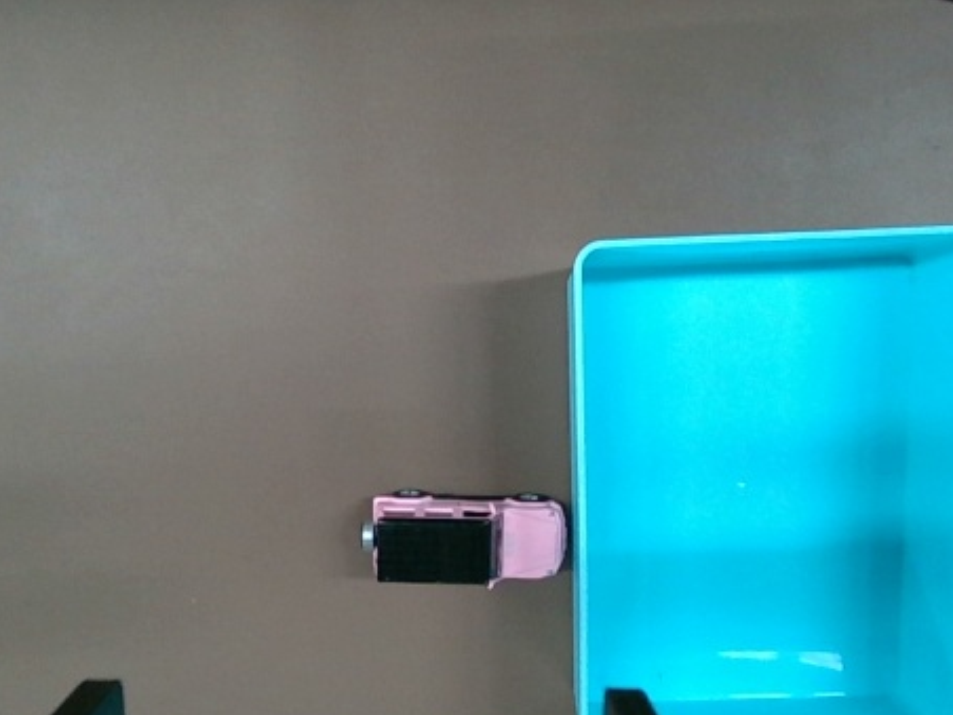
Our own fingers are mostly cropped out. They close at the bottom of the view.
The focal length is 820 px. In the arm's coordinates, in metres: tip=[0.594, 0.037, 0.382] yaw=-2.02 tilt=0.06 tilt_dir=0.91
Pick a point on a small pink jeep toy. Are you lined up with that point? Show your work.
Small pink jeep toy: at (426, 538)
Spot straight below the gripper: (437, 434)
Error right in the image ≈ -0.005 m
Error up in the image ≈ -0.059 m
Image right, in the arm's axes = (cos(yaw), sin(yaw)) = (cos(-2.02), sin(-2.02)) = (-0.434, -0.901)
Image up, in the arm's axes = (-sin(yaw), cos(yaw)) = (0.901, -0.434)
Move = error right * image right + error up * image up = -0.005 * (-0.434, -0.901) + (-0.059) * (0.901, -0.434) = (-0.051, 0.030) m
New position = tip + move = (0.594, 0.037) + (-0.051, 0.030) = (0.543, 0.067) m
Length of the move = sqrt((-0.051)^2 + 0.030^2) = 0.059 m
Lined up (within 0.02 m)? 0.059 >= 0.02, so no
